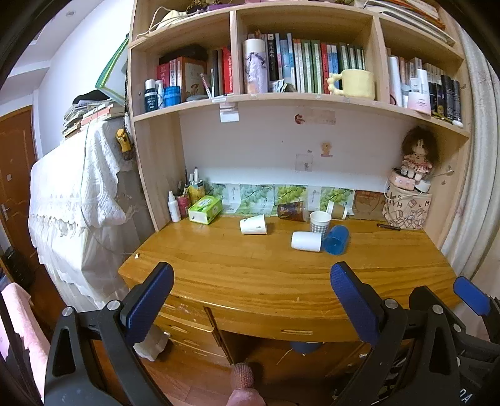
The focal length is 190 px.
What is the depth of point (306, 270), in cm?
48.0
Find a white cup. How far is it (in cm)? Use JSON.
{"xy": [254, 225], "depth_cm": 62.3}
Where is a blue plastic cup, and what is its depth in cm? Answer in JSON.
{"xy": [336, 239], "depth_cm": 50.7}
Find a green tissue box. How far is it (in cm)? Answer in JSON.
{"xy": [205, 209], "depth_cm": 71.0}
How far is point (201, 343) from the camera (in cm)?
58.6
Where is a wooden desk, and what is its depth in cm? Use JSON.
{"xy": [250, 275], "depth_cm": 48.4}
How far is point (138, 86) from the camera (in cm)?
47.1
